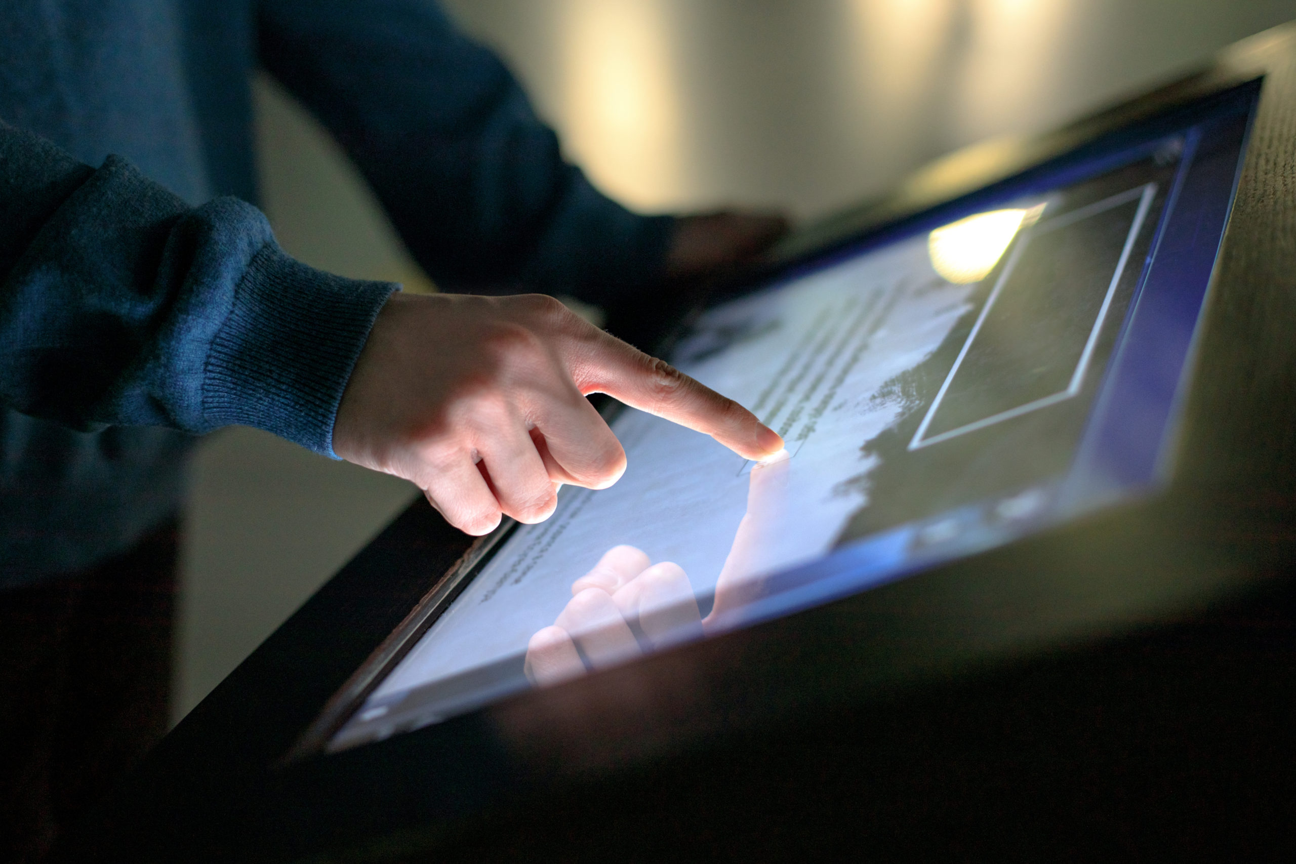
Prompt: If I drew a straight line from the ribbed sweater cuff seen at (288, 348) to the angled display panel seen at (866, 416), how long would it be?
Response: 23.2 centimeters

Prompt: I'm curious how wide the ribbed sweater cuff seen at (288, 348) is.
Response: 6.9 centimeters

